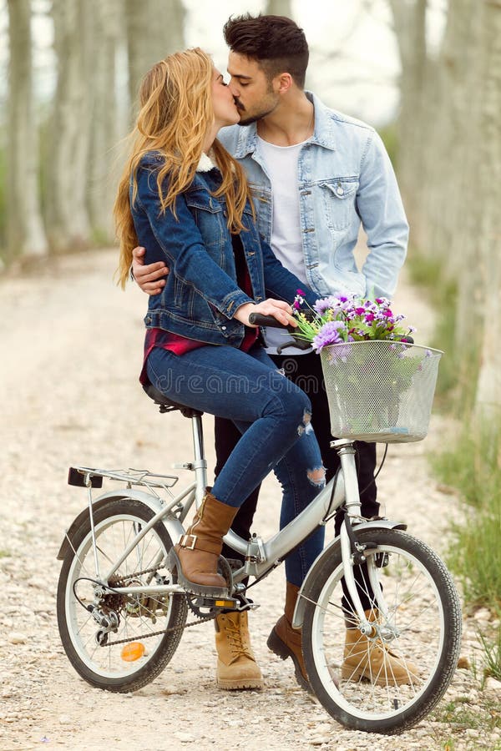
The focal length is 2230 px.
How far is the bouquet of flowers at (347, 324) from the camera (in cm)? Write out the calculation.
Edge pixels: (296, 328), (412, 328)
Actual span ≈ 34.7 cm
Span in the image = 412 - 296 = 116 px
Depth = focal length · actual span / span in the image = 2230 · 34.7 / 116 = 667.1 cm
